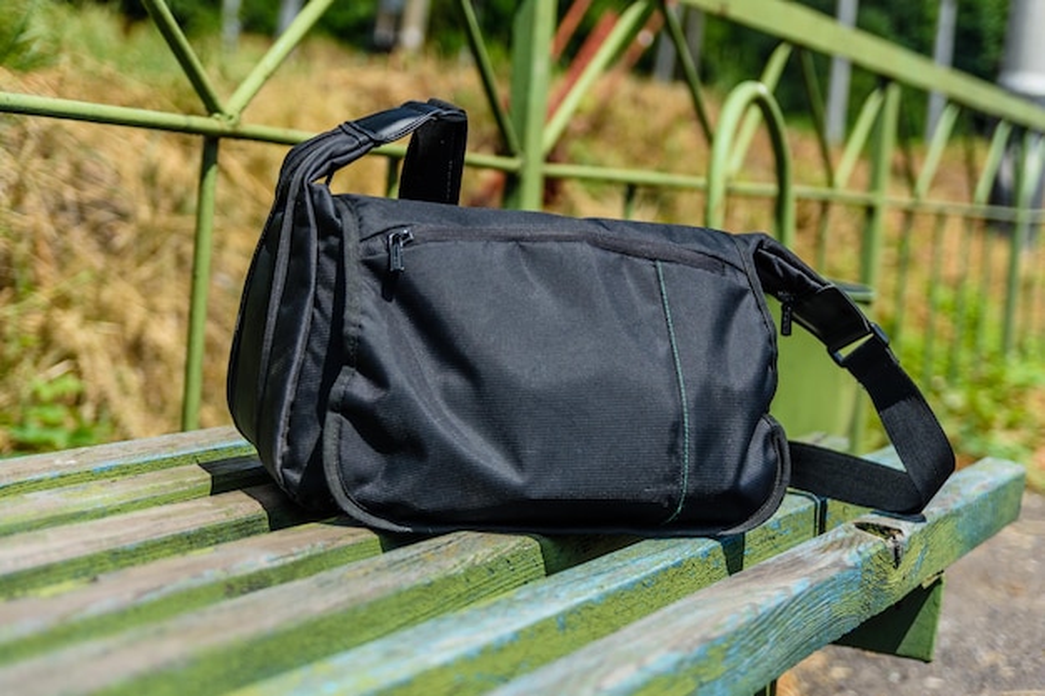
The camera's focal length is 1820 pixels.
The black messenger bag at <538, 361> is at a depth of 4.1 ft.
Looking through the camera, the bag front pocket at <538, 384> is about 4.1 ft away.
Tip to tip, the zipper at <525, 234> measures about 0.9 ft.
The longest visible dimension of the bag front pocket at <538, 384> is 1.0 ft.
